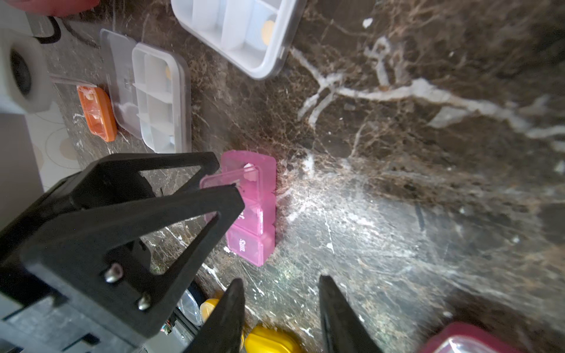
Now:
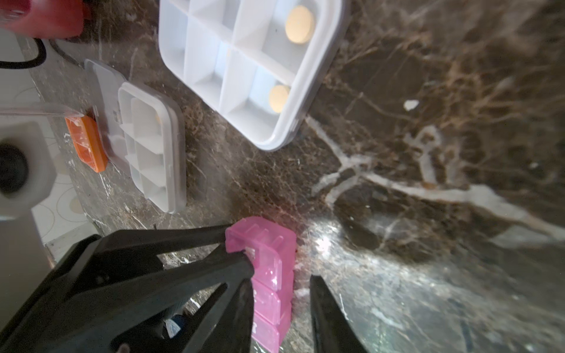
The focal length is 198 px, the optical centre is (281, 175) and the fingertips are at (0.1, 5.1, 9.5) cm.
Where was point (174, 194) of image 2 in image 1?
[181, 143]
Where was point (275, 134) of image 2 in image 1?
[266, 61]
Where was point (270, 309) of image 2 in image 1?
[254, 221]
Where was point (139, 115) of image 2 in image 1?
[151, 70]
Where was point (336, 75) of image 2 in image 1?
[313, 8]
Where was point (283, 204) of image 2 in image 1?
[275, 134]
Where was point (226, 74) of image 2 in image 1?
[226, 15]
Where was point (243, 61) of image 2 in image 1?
[240, 2]
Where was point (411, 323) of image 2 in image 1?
[379, 217]
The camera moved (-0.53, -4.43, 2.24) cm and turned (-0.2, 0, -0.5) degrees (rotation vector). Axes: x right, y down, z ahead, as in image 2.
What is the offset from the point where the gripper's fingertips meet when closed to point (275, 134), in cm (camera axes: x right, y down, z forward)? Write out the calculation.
Same point in image 1: (266, 61)
Lens distortion: small, but non-square pixels can throw off triangulation
Depth by eye ≈ 8.9 cm
Right of the camera = (x - centre x) · depth / focal length = (275 - 281) · 8.9 / 198 = -0.3 cm
Down from the camera = (y - centre y) · depth / focal length = (134 - 175) · 8.9 / 198 = -1.8 cm
Offset = (right, down, depth) - fingertips = (-0.3, -1.8, 8.9) - (0.1, 5.1, 9.5) = (-0.4, -6.9, -0.6) cm
Would the fingertips close on that exact spot? no
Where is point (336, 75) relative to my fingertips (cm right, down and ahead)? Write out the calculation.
Same point in image 1: (313, 8)
Lens distortion: small, but non-square pixels can throw off triangulation
Depth by eye ≈ 8.2 cm
Right of the camera ≈ 2.3 cm
Down from the camera ≈ -3.9 cm
Offset = (right, down, depth) - fingertips = (2.3, -3.9, 8.2) - (0.1, 5.1, 9.5) = (2.2, -9.0, -1.3) cm
Would the fingertips close on that exact spot? no
